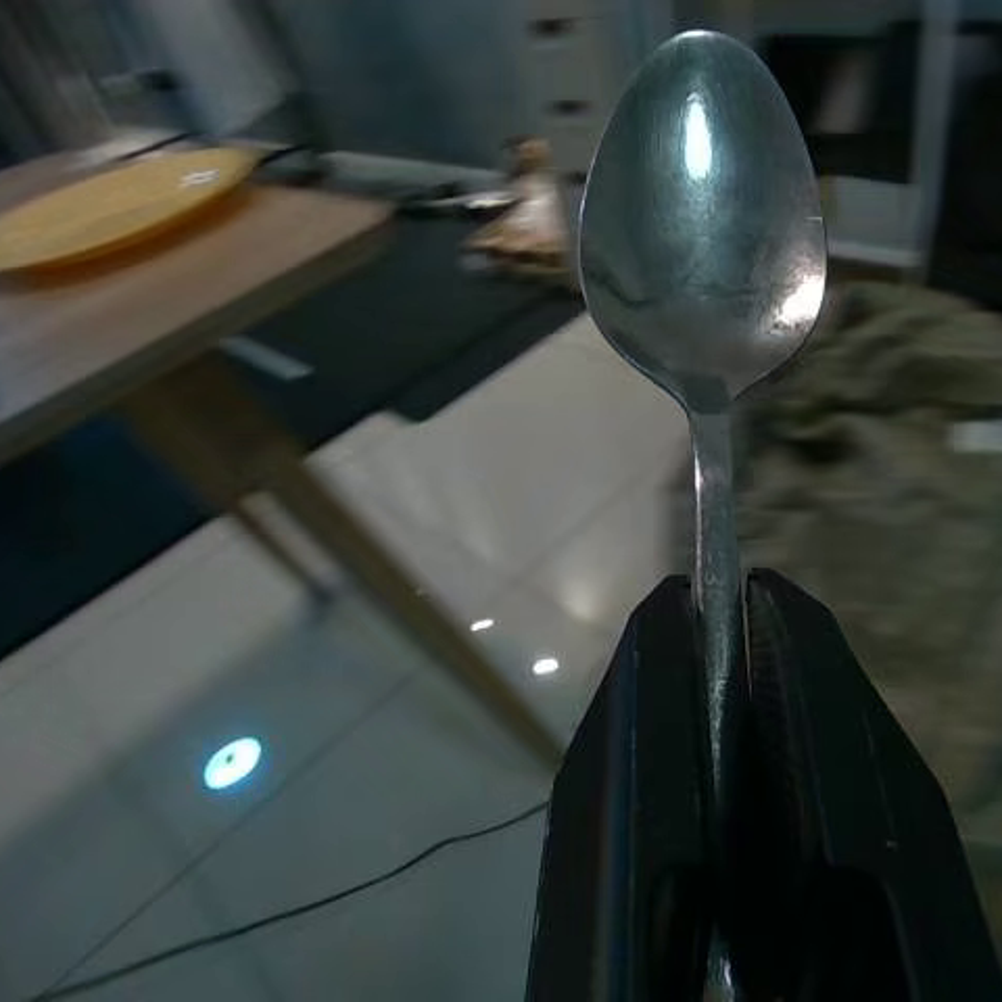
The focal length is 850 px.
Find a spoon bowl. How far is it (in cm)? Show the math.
Pixel: (704, 209)
Opposite edges: (579, 222), (823, 222)
Size in pixels = 823 - 579 = 244 px
Real size ~ 4.0 cm
Distance = focal length * real size / size in pixels = 850 * 4.0 / 244 = 13.9 cm
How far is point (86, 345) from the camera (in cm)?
44.7
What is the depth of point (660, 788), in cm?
6.8
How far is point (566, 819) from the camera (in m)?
0.07
